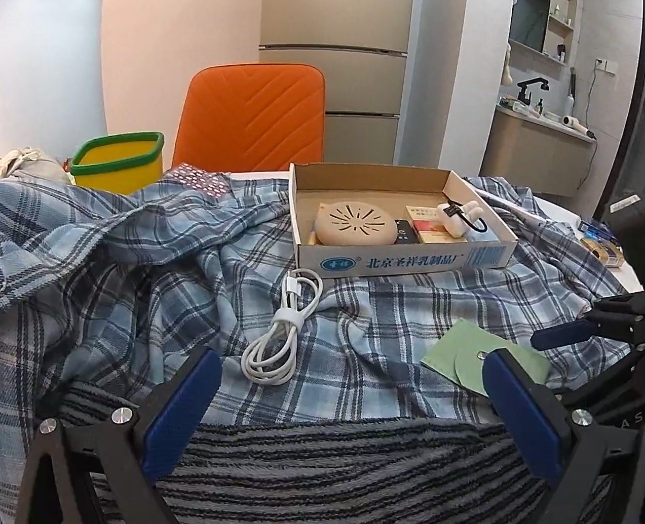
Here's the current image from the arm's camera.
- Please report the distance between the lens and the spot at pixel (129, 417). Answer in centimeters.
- Roughly 6.6 cm from the viewpoint.
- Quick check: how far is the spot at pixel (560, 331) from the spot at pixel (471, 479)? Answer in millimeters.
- Best guess: 151 mm.
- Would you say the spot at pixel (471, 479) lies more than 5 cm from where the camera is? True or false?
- true
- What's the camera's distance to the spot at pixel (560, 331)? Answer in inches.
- The depth is 7.5 in.
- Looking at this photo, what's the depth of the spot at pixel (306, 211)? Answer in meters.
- It's about 0.378 m away.
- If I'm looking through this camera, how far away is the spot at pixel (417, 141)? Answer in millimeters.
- About 1441 mm from the camera.
